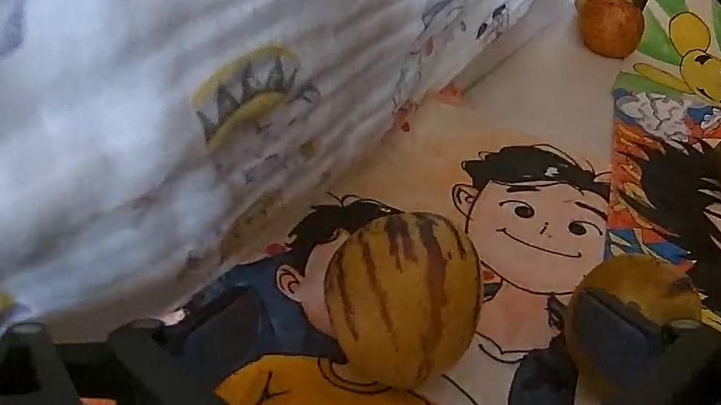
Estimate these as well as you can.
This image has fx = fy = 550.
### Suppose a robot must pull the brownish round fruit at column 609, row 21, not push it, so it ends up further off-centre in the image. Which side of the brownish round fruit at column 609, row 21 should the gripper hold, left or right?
right

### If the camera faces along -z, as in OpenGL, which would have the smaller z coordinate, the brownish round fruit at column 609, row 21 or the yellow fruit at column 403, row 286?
the brownish round fruit

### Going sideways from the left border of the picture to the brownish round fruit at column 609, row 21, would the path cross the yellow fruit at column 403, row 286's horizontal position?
yes

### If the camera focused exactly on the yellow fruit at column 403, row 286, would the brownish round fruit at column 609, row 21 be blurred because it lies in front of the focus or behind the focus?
behind the focus

